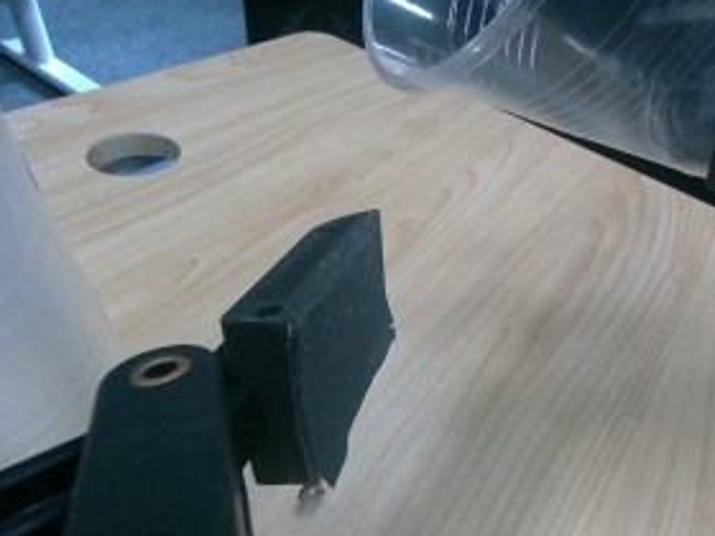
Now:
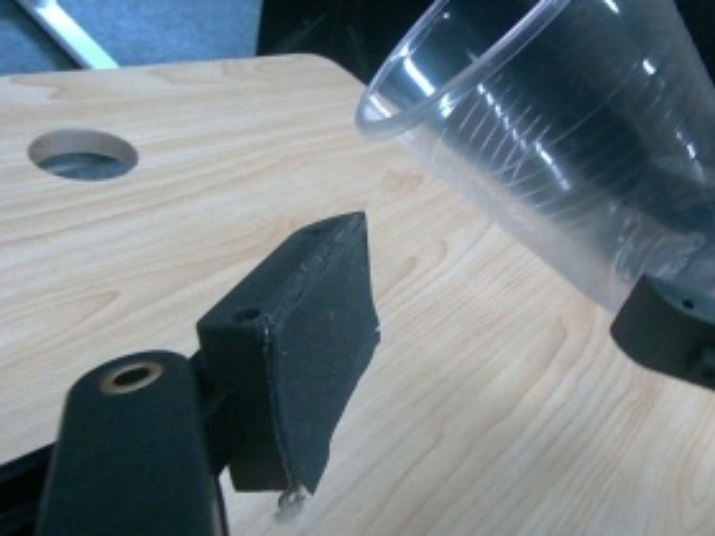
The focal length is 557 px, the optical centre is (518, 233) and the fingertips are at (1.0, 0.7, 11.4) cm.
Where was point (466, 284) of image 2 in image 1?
[501, 203]
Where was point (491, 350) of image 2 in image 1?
[532, 260]
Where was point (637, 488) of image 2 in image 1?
[696, 346]
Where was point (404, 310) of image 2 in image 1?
[449, 233]
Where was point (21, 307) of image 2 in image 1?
[122, 283]
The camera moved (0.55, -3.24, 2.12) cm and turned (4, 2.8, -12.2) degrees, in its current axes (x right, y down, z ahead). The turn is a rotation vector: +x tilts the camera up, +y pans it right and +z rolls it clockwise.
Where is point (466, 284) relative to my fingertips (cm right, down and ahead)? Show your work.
Match in image 1: (501, 203)
Lens distortion: small
Without the rotation = (501, 203) rotated by (-4, -2.8, 12.2) degrees = (477, 236)
Disparity in y = 236 - 284 = -48 px
Pixels from centre = 236 - 233 = 3 px
Depth = (focal length × move down - pixels from centre × move ahead) / disparity = (557 × (-3.24) - 3 × 2.12) / (-48) = (-1804.68 - 6.36) / (-48) = -1811.04 / (-48) = 37.7 cm
Right of the camera = (x - centre x) × depth / focal length = (466 - 518) × 37.7 / 557 = -3.5 cm
Down from the camera = (y - centre y) × depth / focal length = (284 - 233) × 37.7 / 557 = 3.5 cm
Offset = (right, down, depth) - fingertips = (-3.5, 3.5, 37.7) - (1.0, 0.7, 11.4) = (-4.5, 2.8, 26.3) cm
Would closing now pinch that exact spot? no
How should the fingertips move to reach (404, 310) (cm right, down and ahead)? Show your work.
Match in image 1: (449, 233)
Lens distortion: small
Without the rotation = (449, 233) rotated by (-4, -2.8, 12.2) degrees = (419, 254)
Disparity in y = 254 - 310 = -56 px
Pixels from centre = 254 - 233 = 21 px
Depth = (focal length × move down - pixels from centre × move ahead) / disparity = (557 × (-3.24) - 21 × 2.12) / (-56) = (-1804.68 - 44.52) / (-56) = -1849.2 / (-56) = 33.0 cm
Right of the camera = (x - centre x) × depth / focal length = (404 - 518) × 33.0 / 557 = -6.8 cm
Down from the camera = (y - centre y) × depth / focal length = (310 - 233) × 33.0 / 557 = 4.6 cm
Offset = (right, down, depth) - fingertips = (-6.8, 4.6, 33.0) - (1.0, 0.7, 11.4) = (-7.8, 3.9, 21.6) cm
Would closing now pinch that exact spot? no
